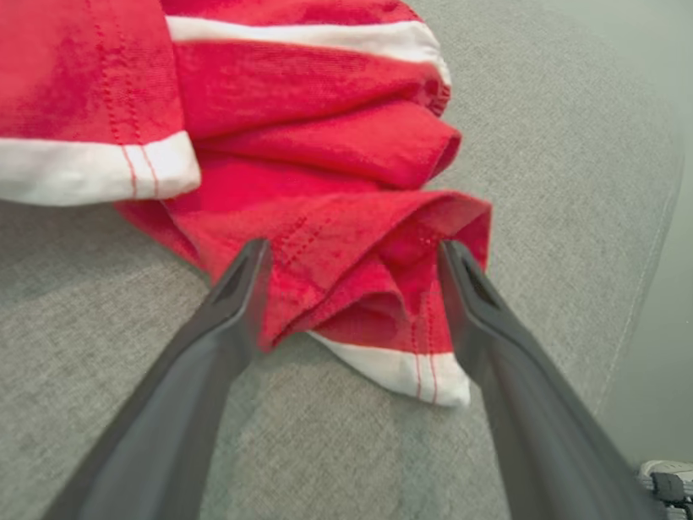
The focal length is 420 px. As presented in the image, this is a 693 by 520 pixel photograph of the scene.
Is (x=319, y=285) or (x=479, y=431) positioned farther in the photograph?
(x=479, y=431)

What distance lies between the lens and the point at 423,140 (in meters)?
0.12

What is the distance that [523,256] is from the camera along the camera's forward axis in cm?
18.3

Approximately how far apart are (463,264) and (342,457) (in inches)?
2.56

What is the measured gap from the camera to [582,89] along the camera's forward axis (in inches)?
11.30

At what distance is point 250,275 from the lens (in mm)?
91

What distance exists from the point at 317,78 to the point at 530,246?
0.12 m

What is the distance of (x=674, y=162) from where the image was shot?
11.65 inches

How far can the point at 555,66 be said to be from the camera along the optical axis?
29.2 cm

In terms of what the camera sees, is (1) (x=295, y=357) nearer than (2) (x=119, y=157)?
No

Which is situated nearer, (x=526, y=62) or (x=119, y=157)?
(x=119, y=157)

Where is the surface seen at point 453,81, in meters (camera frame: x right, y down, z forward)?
(0.061, -0.102, 0.232)

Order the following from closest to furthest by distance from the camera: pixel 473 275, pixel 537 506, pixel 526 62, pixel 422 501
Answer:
pixel 537 506
pixel 473 275
pixel 422 501
pixel 526 62

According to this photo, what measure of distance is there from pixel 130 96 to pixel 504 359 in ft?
0.34

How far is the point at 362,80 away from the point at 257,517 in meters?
0.12

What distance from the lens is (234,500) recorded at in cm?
10.4

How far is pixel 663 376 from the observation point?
2.096ft

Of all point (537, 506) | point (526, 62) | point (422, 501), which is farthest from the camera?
point (526, 62)

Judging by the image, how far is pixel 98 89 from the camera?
0.309 feet

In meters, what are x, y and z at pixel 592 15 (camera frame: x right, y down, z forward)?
(0.994, -0.986, 1.603)

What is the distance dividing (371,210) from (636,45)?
6.610 feet

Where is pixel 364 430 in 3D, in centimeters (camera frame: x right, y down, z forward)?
(0.5, 5.0, 12.4)

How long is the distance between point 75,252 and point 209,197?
0.04m
